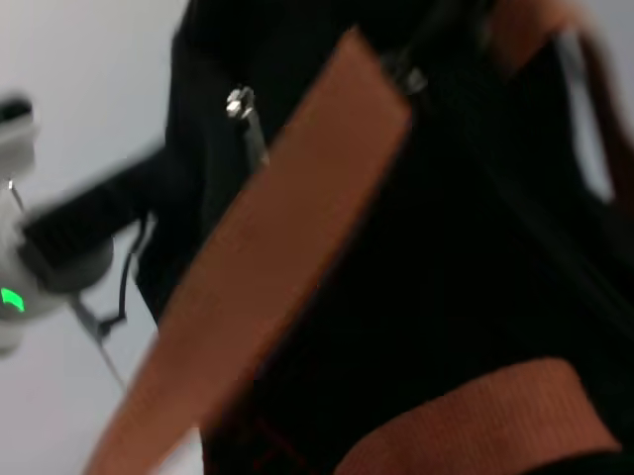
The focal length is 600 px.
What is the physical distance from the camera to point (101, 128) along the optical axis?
0.72m

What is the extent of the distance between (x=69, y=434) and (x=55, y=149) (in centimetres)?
32.7

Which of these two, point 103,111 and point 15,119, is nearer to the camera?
point 15,119

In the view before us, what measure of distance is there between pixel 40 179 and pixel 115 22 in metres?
0.21

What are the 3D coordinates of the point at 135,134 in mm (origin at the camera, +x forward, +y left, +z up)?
(735, 230, 128)

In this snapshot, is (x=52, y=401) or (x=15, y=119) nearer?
(x=15, y=119)

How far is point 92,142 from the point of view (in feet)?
2.35

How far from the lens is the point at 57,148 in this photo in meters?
0.70

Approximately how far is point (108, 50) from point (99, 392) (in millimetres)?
406

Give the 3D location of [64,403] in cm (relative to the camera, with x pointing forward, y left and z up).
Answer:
(69.1, 29.5, -18.8)

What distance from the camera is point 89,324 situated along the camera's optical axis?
27.73 inches

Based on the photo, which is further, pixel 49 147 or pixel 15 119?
pixel 49 147

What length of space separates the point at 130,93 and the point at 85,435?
40.8 centimetres

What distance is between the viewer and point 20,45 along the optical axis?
68.6 centimetres

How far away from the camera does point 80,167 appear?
70.9 cm

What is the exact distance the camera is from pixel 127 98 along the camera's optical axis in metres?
0.73

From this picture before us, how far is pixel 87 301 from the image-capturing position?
0.70m

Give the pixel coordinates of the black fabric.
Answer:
(445,247)

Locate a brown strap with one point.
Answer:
(287, 237)

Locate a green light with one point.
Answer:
[12,299]
